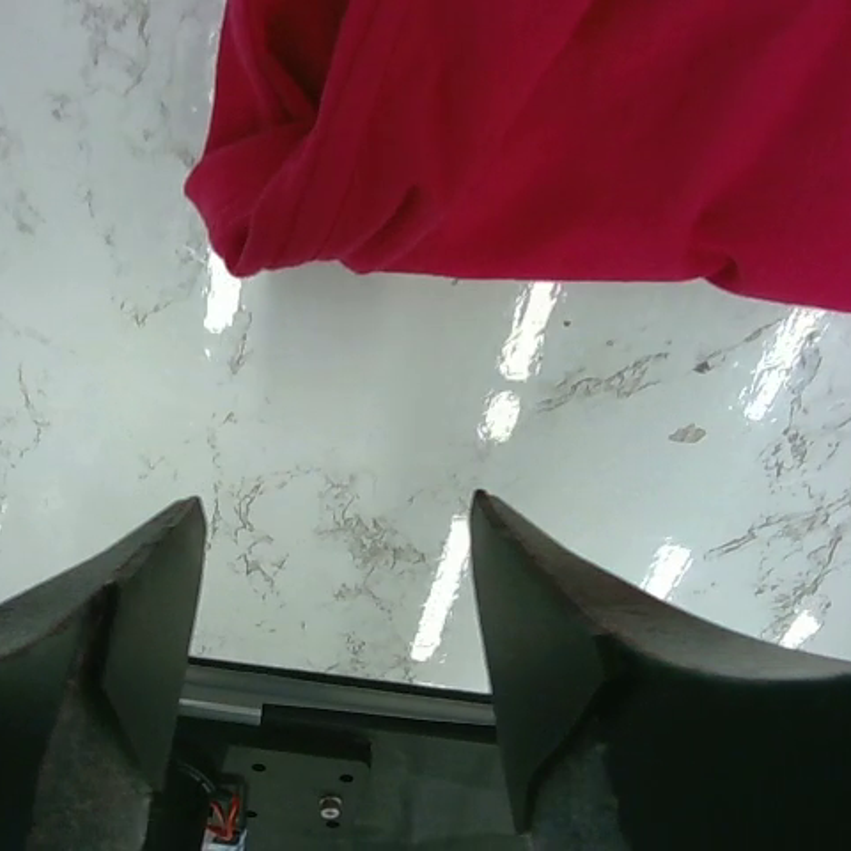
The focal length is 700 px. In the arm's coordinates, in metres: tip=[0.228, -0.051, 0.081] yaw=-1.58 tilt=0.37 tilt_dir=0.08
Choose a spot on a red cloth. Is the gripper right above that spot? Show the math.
Red cloth: pixel (577, 140)
Spot straight below the gripper: (344, 371)
Offset right in the picture: about 0.056 m
Offset up in the picture: about 0.069 m
Picture right, in the arm's axes = (cos(yaw), sin(yaw)) = (cos(-1.58), sin(-1.58)) = (-0.009, -1.000)
Picture up, in the arm's axes = (-sin(yaw), cos(yaw)) = (1.000, -0.009)
Move = offset right * picture right + offset up * picture up = 0.056 * (-0.009, -1.000) + 0.069 * (1.000, -0.009) = (0.068, -0.057) m
New position = tip + move = (0.228, -0.051) + (0.068, -0.057) = (0.296, -0.108) m
Distance to move = sqrt(0.068^2 + (-0.057)^2) = 0.089 m
Lined up (within 0.02 m)? 0.089 >= 0.02, so no
